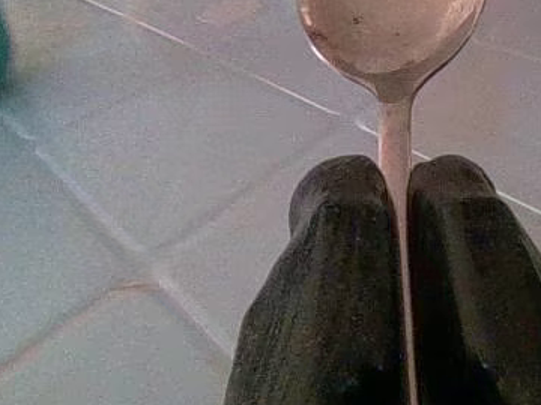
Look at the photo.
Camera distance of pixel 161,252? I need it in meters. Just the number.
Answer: 0.199
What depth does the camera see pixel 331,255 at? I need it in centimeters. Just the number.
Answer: 6.9
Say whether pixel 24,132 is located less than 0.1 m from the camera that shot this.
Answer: No.
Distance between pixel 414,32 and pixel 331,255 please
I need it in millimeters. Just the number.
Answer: 68
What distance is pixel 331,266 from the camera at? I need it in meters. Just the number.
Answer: 0.068
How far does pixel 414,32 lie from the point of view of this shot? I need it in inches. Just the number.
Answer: 4.7
